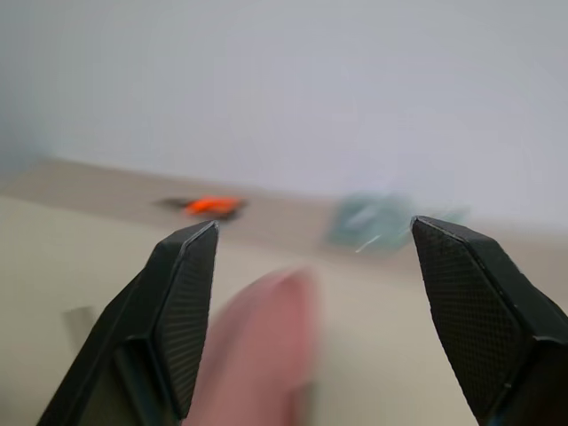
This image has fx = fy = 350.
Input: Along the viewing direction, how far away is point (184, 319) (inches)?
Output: 3 in.
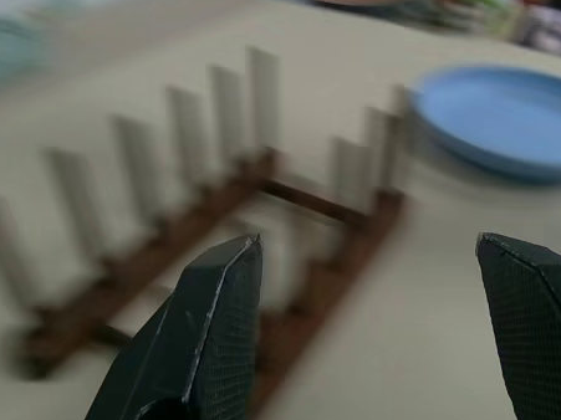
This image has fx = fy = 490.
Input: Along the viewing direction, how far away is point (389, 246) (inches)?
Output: 12 in.
